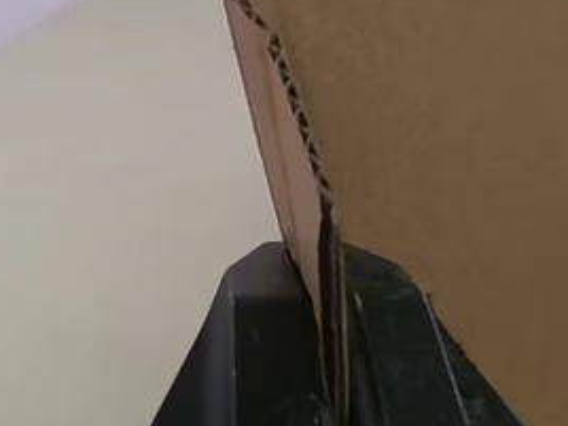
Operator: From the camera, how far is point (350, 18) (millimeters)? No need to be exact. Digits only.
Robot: 101
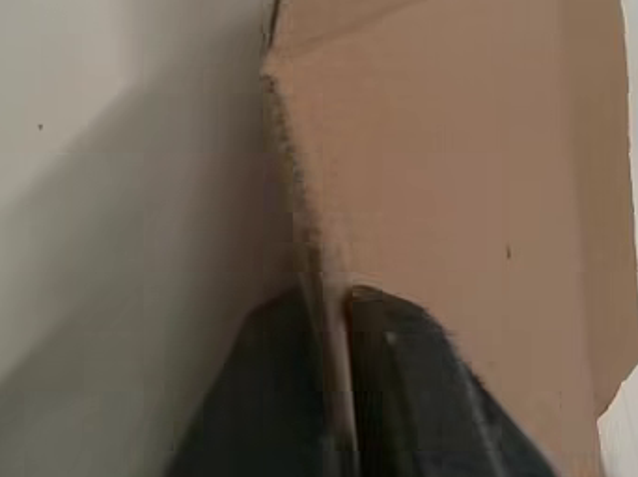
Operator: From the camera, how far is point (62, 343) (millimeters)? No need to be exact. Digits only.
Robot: 82
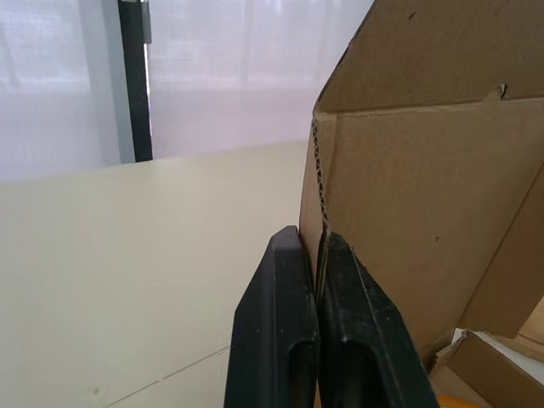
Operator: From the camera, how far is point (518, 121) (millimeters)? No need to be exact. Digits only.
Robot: 142
